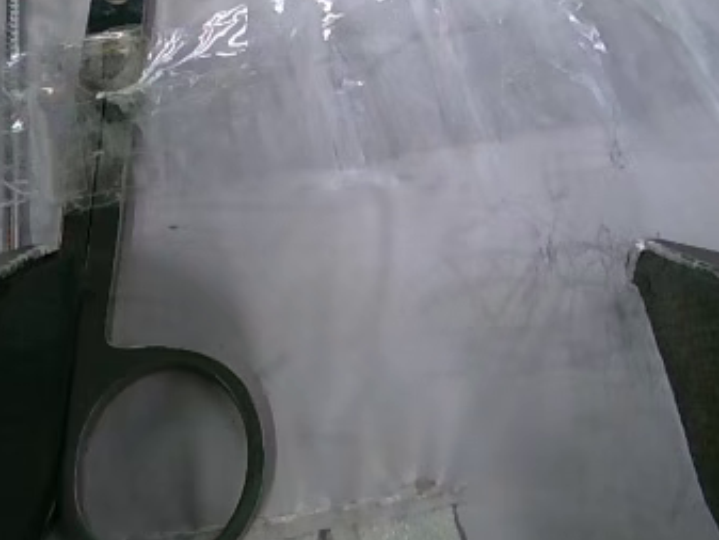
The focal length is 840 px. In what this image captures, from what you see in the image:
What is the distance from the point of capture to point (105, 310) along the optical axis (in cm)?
10.2

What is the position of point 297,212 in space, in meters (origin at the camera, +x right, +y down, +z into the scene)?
(-0.008, -0.008, 0.110)

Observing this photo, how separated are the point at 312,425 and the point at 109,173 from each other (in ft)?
0.15

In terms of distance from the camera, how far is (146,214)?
0.359ft

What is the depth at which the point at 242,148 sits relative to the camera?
0.12 m

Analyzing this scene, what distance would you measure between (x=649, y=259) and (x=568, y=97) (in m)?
0.03

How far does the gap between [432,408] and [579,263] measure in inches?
1.06

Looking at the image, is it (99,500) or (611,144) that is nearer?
(99,500)

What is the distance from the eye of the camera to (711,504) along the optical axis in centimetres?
9.0

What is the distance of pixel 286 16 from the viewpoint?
0.420 feet

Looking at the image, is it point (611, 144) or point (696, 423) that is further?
point (611, 144)

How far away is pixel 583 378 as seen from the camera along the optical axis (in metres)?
0.10

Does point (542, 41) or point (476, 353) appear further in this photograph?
point (542, 41)

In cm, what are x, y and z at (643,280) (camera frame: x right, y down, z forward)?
(3.4, 0.1, 10.5)

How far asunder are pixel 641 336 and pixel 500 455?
2.3 cm

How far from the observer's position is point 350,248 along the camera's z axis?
108mm

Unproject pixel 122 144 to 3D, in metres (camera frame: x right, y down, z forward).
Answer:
(-0.033, -0.018, 0.115)

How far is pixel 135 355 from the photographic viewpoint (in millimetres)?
99

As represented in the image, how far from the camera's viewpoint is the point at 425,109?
0.390 feet

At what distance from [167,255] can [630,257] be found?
58 mm
